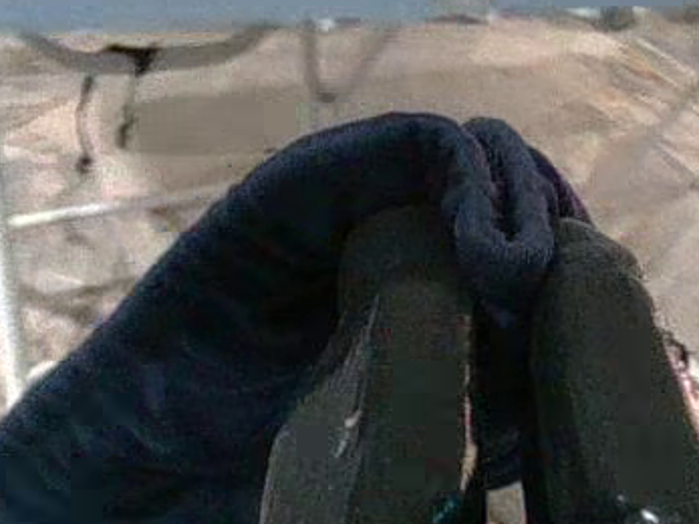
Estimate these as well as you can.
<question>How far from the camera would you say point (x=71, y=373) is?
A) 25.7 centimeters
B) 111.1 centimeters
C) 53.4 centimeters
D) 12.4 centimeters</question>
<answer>D</answer>
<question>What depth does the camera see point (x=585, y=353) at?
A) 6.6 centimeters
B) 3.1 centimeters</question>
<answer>A</answer>
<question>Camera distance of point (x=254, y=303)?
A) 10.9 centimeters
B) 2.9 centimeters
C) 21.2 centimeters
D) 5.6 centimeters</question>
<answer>A</answer>
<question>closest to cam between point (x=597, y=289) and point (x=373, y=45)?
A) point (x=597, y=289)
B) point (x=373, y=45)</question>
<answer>A</answer>
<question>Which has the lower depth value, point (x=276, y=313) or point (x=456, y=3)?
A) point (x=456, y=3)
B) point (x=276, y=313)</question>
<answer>B</answer>
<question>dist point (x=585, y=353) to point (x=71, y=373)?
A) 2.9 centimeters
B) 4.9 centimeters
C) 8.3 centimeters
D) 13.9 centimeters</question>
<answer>C</answer>
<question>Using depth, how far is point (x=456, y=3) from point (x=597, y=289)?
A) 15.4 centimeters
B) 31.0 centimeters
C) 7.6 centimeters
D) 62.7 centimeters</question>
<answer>B</answer>
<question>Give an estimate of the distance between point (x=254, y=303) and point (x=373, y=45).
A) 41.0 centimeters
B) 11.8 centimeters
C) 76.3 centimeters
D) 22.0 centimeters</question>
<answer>C</answer>
